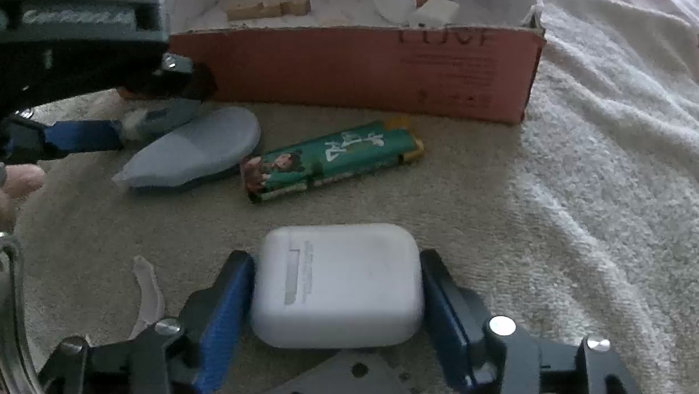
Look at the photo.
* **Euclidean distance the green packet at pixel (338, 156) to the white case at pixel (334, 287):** 6.1 centimetres
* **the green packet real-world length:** 7.6 centimetres
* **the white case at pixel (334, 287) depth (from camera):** 9.9 centimetres
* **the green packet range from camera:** 14.5 centimetres
